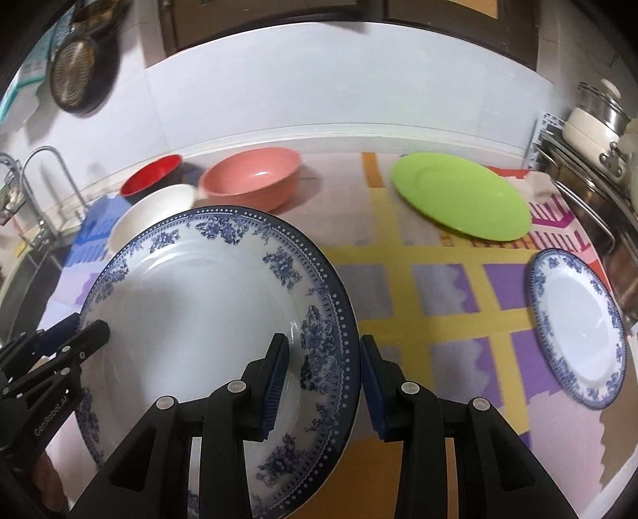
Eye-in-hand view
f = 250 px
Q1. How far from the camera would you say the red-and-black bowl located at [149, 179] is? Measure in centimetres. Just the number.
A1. 32.7

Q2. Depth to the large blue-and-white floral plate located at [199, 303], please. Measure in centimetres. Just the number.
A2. 14.8

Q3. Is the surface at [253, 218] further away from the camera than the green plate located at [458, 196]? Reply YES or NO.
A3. NO

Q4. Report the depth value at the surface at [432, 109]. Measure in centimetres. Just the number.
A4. 31.1

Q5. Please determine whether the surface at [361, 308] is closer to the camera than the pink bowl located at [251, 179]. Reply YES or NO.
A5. YES

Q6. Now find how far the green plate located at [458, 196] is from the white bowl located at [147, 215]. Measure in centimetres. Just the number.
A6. 43.0

